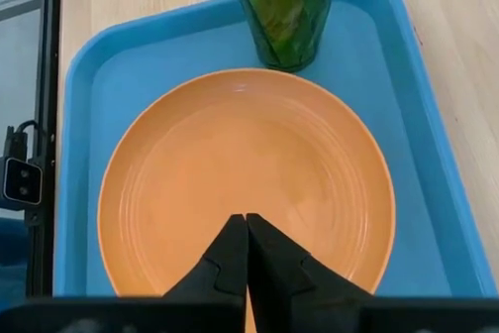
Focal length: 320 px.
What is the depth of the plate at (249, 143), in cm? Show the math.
Physical size: about 25.4 cm
Edge pixels: (102, 183), (390, 179)
Apparent size = sqrt((390 - 102)^2 + (183 - 179)^2) = 288 px
Depth = focal length * physical size / apparent size = 320 * 25.4 / 288 = 28.2 cm
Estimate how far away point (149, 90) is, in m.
0.362
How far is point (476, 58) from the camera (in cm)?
28.5
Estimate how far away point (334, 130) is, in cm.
27.7
